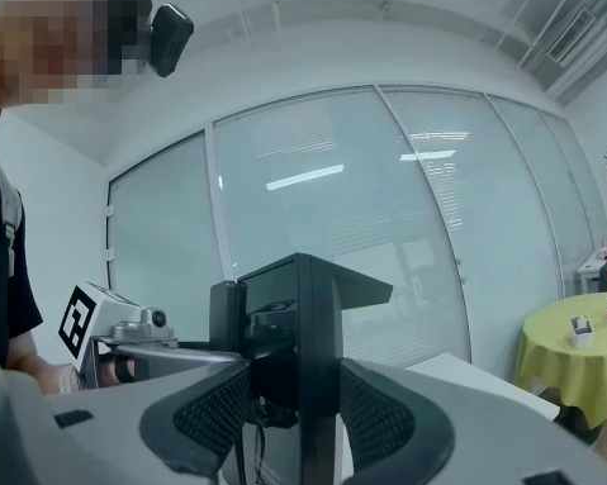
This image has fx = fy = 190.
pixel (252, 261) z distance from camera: 87.1 cm.
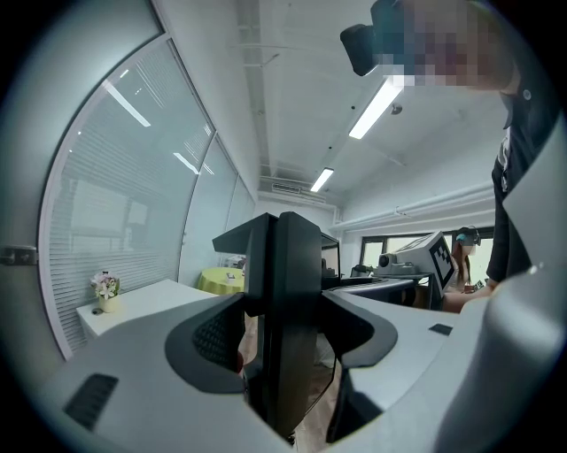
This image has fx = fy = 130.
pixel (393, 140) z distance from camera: 166.2 cm.
